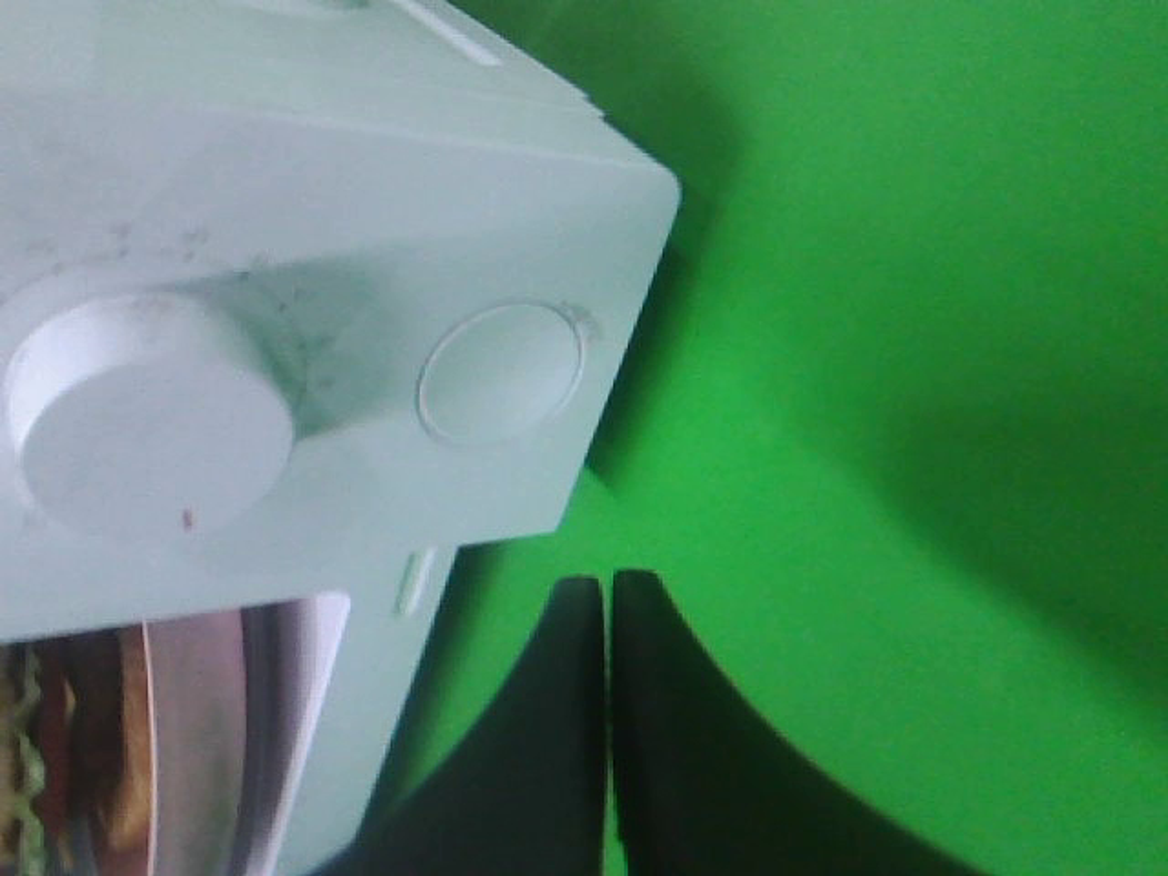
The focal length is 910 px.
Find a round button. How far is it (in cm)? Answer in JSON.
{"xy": [502, 371], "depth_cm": 16.9}
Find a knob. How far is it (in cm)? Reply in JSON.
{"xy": [148, 429], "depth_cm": 12.5}
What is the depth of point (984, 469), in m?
0.140
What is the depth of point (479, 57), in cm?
19.7
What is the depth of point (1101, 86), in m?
0.121
